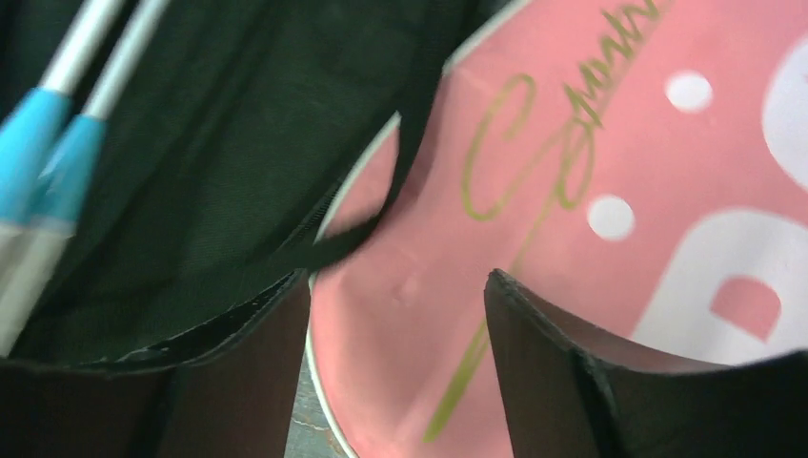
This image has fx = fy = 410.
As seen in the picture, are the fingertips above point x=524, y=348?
yes
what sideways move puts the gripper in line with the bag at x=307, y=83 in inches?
left: 2 inches
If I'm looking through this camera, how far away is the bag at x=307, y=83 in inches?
around 9 inches
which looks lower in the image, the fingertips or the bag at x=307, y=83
the fingertips
